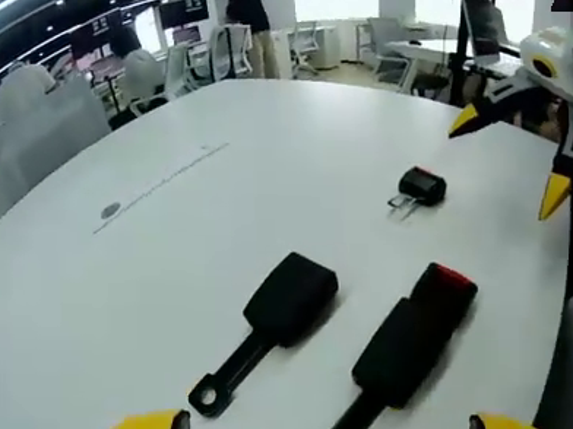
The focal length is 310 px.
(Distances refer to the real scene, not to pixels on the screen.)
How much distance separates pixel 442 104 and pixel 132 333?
74.0cm

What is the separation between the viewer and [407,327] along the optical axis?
0.648 ft

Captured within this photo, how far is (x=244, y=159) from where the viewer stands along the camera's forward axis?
49.9 centimetres

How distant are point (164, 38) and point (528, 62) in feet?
13.357

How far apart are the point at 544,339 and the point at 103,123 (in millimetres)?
1279

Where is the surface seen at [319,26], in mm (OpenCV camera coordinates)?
(354, -2621, 3722)

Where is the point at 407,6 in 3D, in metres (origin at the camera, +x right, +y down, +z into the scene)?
(1.414, -2.814, 3.184)

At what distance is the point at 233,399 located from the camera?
20.3cm

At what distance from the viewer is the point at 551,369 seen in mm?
182

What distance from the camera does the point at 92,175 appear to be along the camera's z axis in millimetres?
607

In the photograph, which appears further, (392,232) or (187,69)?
(187,69)

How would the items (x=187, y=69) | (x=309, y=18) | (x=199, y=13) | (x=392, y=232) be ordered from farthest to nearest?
(x=309, y=18)
(x=199, y=13)
(x=187, y=69)
(x=392, y=232)

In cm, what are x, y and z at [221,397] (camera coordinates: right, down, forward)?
(-5.4, 13.6, 20.2)

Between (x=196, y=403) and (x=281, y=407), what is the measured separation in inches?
2.64

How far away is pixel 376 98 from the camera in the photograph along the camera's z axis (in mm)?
683

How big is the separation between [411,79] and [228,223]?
196.3 centimetres

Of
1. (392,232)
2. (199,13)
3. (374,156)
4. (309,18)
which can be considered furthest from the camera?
(309,18)

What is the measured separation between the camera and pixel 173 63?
1.940m

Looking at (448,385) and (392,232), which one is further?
(392,232)

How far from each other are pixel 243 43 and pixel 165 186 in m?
2.424

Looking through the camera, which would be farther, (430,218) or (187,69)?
(187,69)

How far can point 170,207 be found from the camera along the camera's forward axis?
1.394 feet

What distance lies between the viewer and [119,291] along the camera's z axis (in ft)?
1.028
